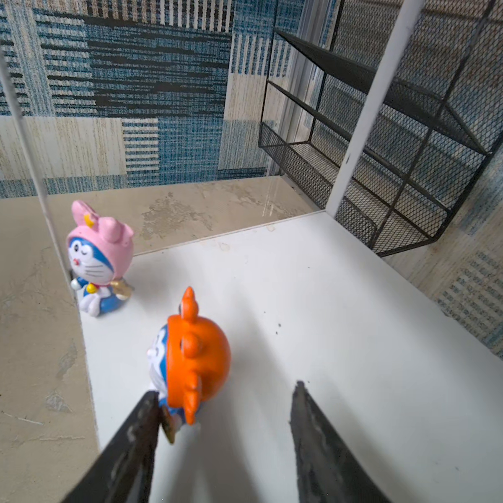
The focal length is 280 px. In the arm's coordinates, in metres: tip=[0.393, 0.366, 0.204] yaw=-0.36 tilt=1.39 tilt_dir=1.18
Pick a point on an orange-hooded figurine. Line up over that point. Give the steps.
Orange-hooded figurine: pixel (190, 351)
Where the gripper would land: (215, 441)
Offset right in the picture ≈ -0.013 m
Offset up in the picture ≈ 0.006 m
Picture right, in the arm's axes = (cos(yaw), sin(yaw)) = (cos(-0.36), sin(-0.36)) = (0.936, -0.352)
Picture up, in the arm's axes = (-sin(yaw), cos(yaw)) = (0.352, 0.936)
Move = offset right × picture right + offset up × picture up = -0.013 × (0.936, -0.352) + 0.006 × (0.352, 0.936) = (-0.010, 0.010) m
Target = tip + move = (0.393, 0.366) + (-0.010, 0.010) = (0.383, 0.376) m
Distance to move = √((-0.010)² + 0.010²) = 0.014 m
Lined up before the move (within 0.02 m)? 0.014 < 0.02, so yes
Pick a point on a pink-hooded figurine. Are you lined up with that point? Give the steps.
Pink-hooded figurine: pixel (101, 238)
Where the gripper would land: (215, 441)
Offset right in the picture ≈ -0.055 m
Offset up in the picture ≈ 0.055 m
Picture right, in the arm's axes = (cos(yaw), sin(yaw)) = (cos(-0.36), sin(-0.36)) = (0.936, -0.352)
Picture up, in the arm's axes = (-sin(yaw), cos(yaw)) = (0.352, 0.936)
Move = offset right × picture right + offset up × picture up = -0.055 × (0.936, -0.352) + 0.055 × (0.352, 0.936) = (-0.032, 0.071) m
Target = tip + move = (0.393, 0.366) + (-0.032, 0.071) = (0.361, 0.437) m
Distance to move = √((-0.032)² + 0.071²) = 0.078 m
Lined up (within 0.02 m)? 0.078 ≥ 0.02, so no
